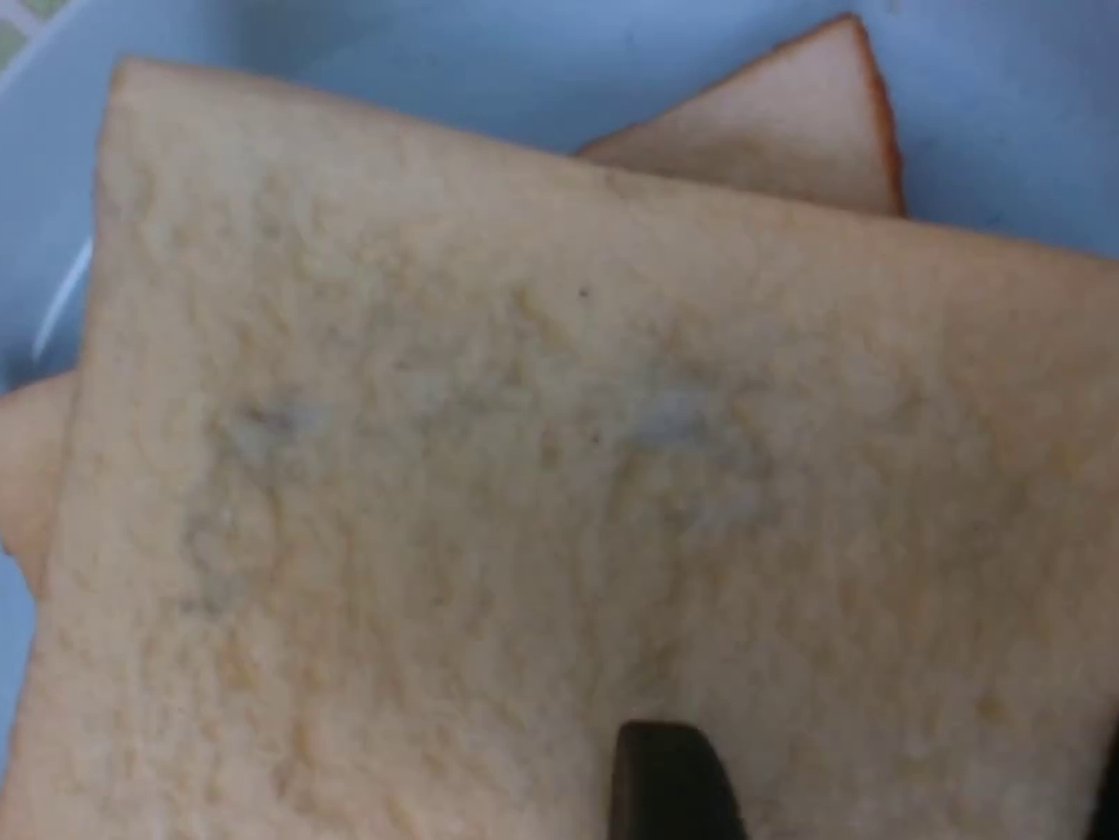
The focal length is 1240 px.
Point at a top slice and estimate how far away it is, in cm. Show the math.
Position in the image: (503, 484)
Edge pixels: (53, 527), (1117, 721)
Size in pixels = √((1117 - 53)² + (721 - 527)²) = 1082 px
True size ≈ 10.1 cm
Distance from the camera = focal length · true size / size in pixels = 1240 · 10.1 / 1082 = 11.6 cm
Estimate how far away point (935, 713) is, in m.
0.11
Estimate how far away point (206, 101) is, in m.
0.12
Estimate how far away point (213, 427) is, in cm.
12.4
